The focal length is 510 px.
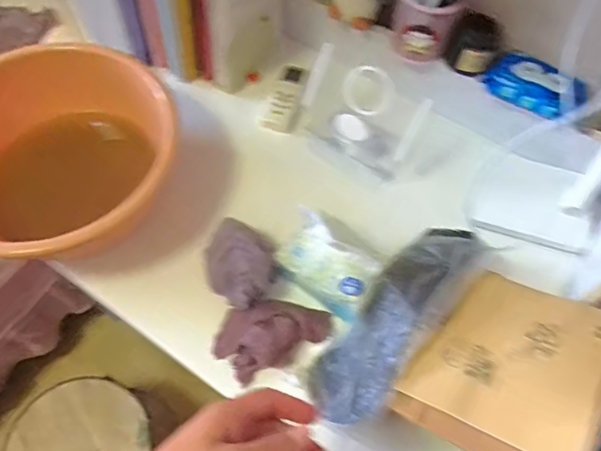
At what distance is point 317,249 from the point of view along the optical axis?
0.62 m

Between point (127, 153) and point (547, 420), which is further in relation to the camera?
point (127, 153)

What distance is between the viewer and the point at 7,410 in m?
1.25

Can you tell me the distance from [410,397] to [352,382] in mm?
62

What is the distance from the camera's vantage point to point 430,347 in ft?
1.87

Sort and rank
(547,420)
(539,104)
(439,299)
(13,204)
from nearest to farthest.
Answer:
(547,420)
(439,299)
(539,104)
(13,204)

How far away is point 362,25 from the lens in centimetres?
76.9

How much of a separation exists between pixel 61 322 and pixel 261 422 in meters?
1.08

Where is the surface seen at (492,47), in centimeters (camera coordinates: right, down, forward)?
(26.9, -25.0, 71.3)

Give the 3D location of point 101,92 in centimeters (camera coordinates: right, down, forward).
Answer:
(-28.8, -19.3, 73.6)

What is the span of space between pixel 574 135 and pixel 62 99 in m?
0.70

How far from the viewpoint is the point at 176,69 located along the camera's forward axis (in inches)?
31.30

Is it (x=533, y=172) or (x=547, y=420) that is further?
(x=533, y=172)

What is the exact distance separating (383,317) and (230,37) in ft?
1.46

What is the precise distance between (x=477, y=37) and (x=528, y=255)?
312 millimetres

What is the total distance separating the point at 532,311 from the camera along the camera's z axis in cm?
57.6

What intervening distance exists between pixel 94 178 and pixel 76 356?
2.615ft

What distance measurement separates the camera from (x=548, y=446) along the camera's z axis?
0.48 metres

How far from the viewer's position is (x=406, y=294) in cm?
57.9

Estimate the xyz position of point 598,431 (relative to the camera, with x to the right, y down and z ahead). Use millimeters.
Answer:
(282, 195, 481)

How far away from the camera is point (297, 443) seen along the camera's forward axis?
1.113 feet

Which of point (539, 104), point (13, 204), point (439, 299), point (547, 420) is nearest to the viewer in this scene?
point (547, 420)
